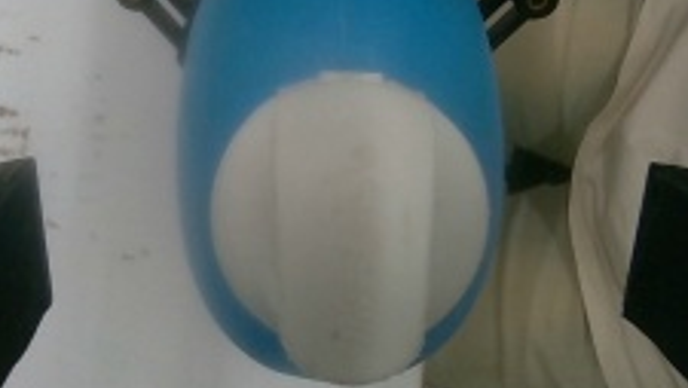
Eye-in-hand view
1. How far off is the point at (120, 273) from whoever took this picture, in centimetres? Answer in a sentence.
The z-distance from the camera to the point at (120, 273) is 35.6 cm.
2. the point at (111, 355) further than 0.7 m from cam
No.
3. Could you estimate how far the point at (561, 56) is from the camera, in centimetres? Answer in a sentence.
The point at (561, 56) appears at a camera distance of 49.5 cm.
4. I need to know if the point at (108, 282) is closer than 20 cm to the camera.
No.
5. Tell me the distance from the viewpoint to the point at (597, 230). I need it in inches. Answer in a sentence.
The point at (597, 230) has a depth from the camera of 19.1 in.
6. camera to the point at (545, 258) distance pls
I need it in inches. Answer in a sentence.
The distance between the lens and the point at (545, 258) is 20.1 in.
